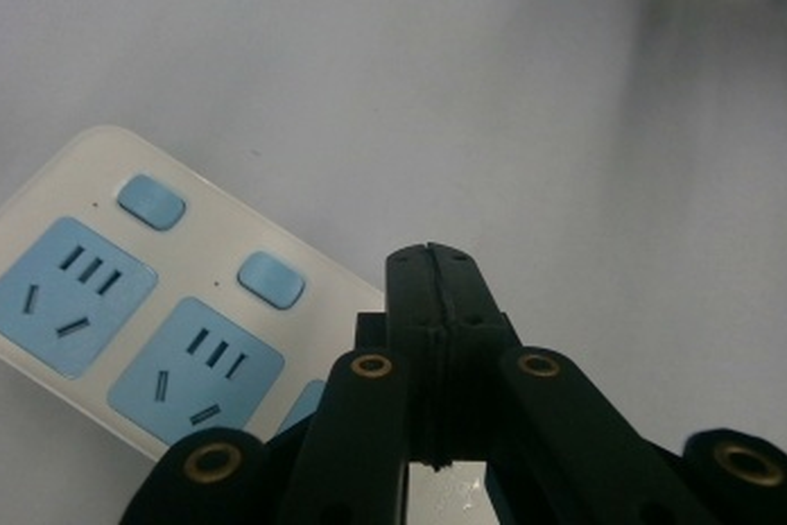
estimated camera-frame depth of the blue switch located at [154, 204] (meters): 0.14
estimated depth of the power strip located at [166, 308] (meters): 0.14
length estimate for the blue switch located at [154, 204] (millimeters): 18
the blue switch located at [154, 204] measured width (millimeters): 12
